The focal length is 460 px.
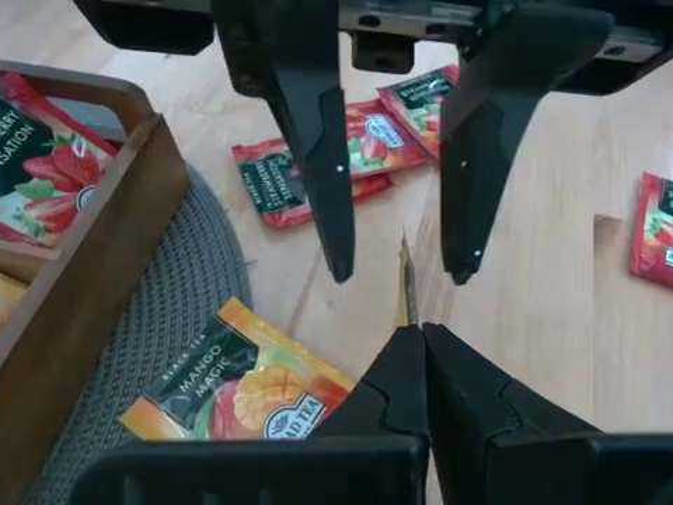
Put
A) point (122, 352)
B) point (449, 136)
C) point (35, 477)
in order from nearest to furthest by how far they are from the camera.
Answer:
point (449, 136) → point (35, 477) → point (122, 352)

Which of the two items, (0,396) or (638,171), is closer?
(0,396)

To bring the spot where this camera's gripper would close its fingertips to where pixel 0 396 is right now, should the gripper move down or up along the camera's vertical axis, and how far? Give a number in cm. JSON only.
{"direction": "down", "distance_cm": 2.7}

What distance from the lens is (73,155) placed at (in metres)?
0.217

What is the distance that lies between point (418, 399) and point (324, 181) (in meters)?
0.066

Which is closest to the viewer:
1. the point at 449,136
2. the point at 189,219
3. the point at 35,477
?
the point at 449,136

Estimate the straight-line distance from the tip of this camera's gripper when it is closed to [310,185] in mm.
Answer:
47

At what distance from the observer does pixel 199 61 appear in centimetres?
32.4

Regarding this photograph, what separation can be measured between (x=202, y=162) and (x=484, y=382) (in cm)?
23.5

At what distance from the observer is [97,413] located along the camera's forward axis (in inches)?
7.65

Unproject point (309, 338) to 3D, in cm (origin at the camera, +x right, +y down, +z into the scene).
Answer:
(-1.2, 3.9, 20.9)

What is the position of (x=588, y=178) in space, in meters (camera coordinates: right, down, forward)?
(0.150, -0.044, 0.259)

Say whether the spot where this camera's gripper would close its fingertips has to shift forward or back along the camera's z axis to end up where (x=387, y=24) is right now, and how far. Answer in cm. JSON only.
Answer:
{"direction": "forward", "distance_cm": 2.4}

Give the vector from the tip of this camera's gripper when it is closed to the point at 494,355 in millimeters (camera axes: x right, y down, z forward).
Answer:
(53, 27, 94)

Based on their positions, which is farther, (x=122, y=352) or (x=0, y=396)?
(x=122, y=352)

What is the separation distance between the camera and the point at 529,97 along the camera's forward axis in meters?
0.119

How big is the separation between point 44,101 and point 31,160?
0.030m

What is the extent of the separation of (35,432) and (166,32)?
0.495ft

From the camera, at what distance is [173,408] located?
0.188 metres

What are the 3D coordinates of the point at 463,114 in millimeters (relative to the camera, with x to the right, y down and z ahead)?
(38, -41, 134)

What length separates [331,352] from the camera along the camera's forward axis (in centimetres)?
20.5

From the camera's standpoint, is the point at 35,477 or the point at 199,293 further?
the point at 199,293

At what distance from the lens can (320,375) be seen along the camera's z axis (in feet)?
0.646

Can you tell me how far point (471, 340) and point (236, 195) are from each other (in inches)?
5.79

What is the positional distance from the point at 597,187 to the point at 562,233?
0.149 ft

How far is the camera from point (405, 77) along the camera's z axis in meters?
0.311

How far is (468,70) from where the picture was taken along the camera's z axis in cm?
13.5
